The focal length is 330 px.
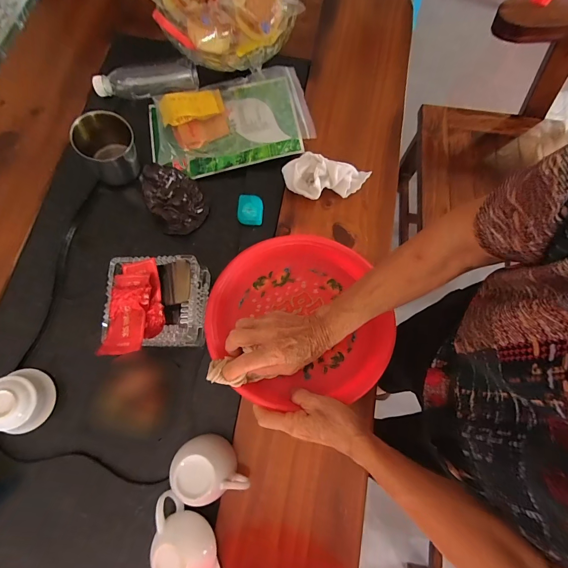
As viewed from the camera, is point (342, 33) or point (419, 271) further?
point (342, 33)

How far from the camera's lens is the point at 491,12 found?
151.9 cm

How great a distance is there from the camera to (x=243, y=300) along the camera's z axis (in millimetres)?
493

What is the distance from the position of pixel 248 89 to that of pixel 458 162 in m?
0.727

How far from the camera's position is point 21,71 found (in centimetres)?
64.1

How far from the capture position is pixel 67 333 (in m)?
0.498

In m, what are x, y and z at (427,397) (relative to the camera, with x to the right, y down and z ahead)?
(0.172, 0.137, 0.394)

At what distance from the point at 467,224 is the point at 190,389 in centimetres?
41.2

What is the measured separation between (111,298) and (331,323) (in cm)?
29.5

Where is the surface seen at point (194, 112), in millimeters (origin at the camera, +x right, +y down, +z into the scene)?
(-157, -303, 579)

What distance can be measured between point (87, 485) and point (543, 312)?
556mm

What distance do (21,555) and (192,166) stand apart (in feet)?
1.967

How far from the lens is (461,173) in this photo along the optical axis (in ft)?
3.347

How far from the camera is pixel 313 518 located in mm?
427

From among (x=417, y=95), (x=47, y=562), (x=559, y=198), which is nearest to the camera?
(x=559, y=198)

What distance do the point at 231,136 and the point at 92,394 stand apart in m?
0.470

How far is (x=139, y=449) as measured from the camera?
0.460m

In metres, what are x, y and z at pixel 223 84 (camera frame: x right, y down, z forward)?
(-0.113, -0.369, 0.607)

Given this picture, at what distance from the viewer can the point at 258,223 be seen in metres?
0.535

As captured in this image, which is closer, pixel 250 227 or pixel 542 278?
pixel 542 278

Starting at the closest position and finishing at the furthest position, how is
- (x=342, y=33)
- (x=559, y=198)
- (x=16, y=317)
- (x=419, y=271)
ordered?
(x=559, y=198) → (x=419, y=271) → (x=16, y=317) → (x=342, y=33)

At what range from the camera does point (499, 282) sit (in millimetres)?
312

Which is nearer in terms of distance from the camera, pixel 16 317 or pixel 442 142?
pixel 16 317
